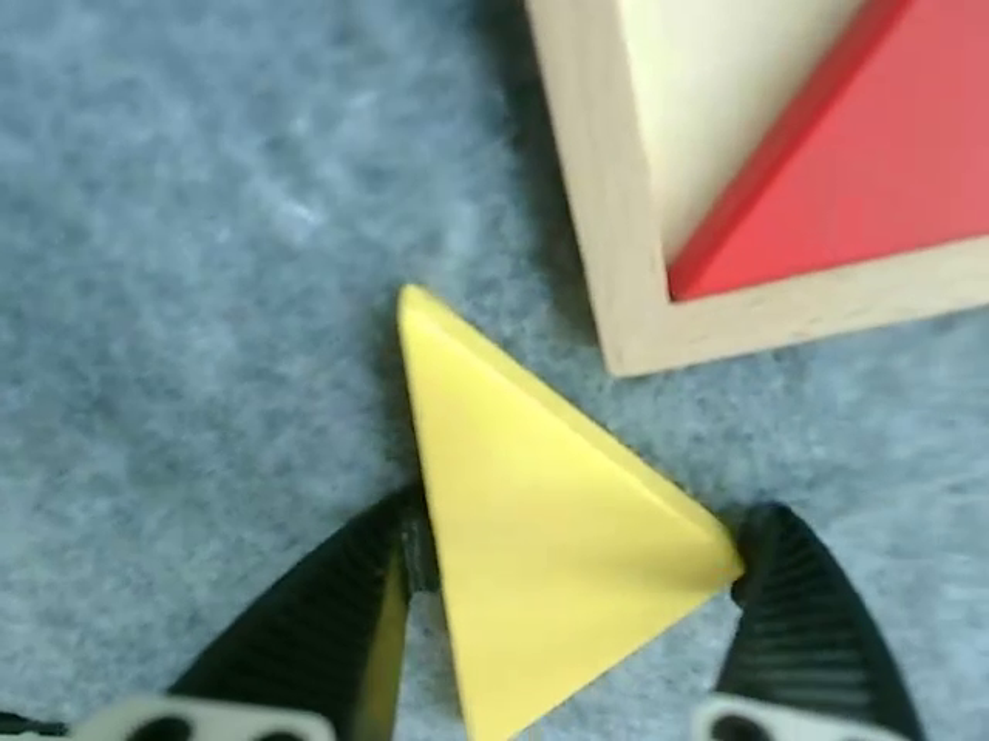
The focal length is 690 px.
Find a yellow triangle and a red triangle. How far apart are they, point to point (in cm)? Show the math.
Yellow triangle: pixel (575, 554), depth ≈ 11.4 cm
Red triangle: pixel (870, 170), depth ≈ 8.5 cm
Offset across the image ≈ 6.4 cm
Depth offset = 11.4 − 8.5 = 2.9 cm
Distance = √(offset across the image² + depth offset²) = √(6.4² + 2.9²) = 7.0 cm
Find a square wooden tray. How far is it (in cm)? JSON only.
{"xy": [668, 88], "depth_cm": 8.8}
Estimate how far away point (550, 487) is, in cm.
11.1
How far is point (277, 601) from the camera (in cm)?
9.3
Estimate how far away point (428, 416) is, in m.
0.107
